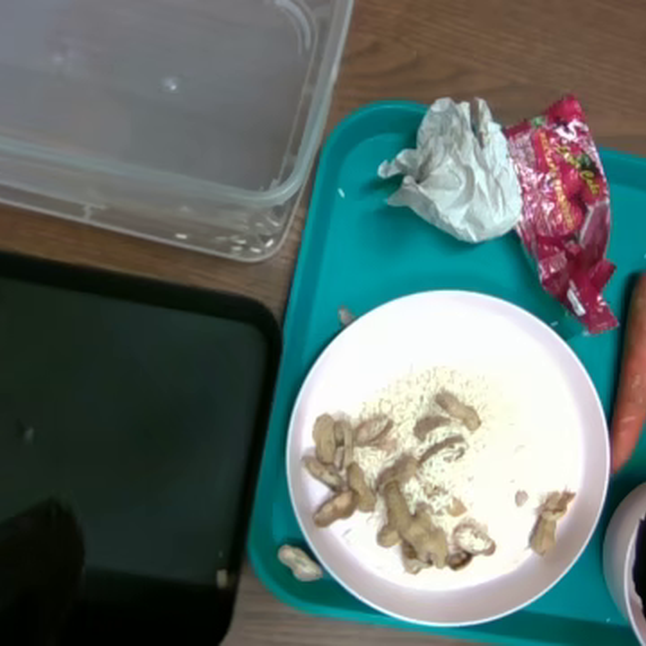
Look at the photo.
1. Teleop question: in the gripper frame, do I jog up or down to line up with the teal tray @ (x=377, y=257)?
Down.
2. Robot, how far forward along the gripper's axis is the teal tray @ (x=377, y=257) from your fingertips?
Roughly 268 mm.
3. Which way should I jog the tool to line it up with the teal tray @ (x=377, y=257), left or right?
Right.
